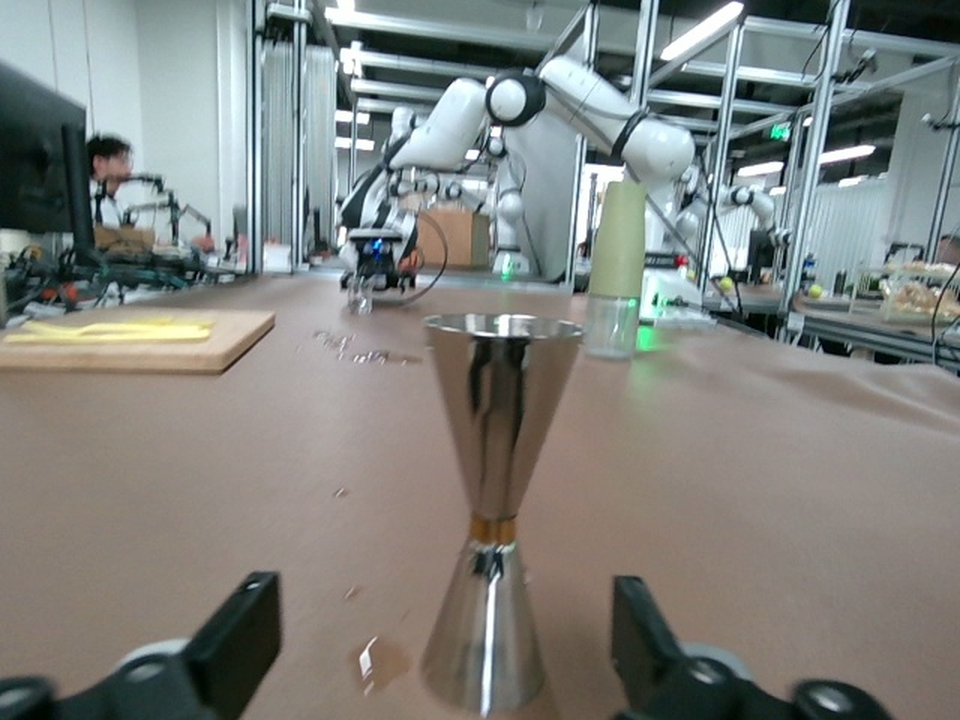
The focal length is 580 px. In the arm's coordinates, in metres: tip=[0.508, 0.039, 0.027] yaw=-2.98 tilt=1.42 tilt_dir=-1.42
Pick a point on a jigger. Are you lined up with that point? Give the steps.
Jigger: at (497, 495)
Where the gripper would land if lowered vertically: (443, 711)
Error right in the image ≈ 0.014 m
Error up in the image ≈ 0.016 m
Image right, in the arm's axes = (cos(yaw), sin(yaw)) = (cos(-2.98), sin(-2.98)) = (-0.987, -0.161)
Image up, in the arm's axes = (-sin(yaw), cos(yaw)) = (0.161, -0.987)
Move = error right × image right + error up × image up = 0.014 × (-0.987, -0.161) + 0.016 × (0.161, -0.987) = (-0.011, -0.018) m
Target = tip + move = (0.508, 0.039) + (-0.011, -0.018) = (0.497, 0.021) m
Length of the move = √((-0.011)² + (-0.018)²) = 0.021 m
Lined up (within 0.02 m)? 0.021 ≥ 0.02, so no
